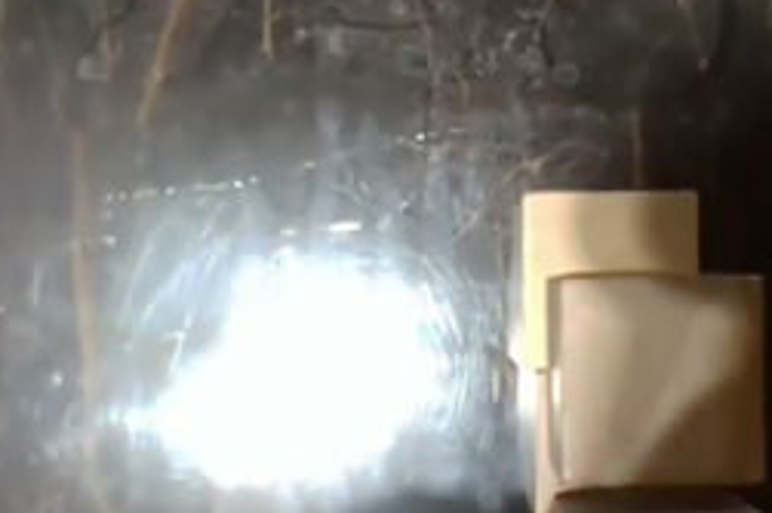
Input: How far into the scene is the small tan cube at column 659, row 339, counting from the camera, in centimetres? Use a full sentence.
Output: Looking through the camera, the small tan cube at column 659, row 339 is about 20.2 centimetres away.
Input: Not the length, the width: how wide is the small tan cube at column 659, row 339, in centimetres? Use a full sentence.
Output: From the image, the width of the small tan cube at column 659, row 339 is estimated at 3.0 centimetres.
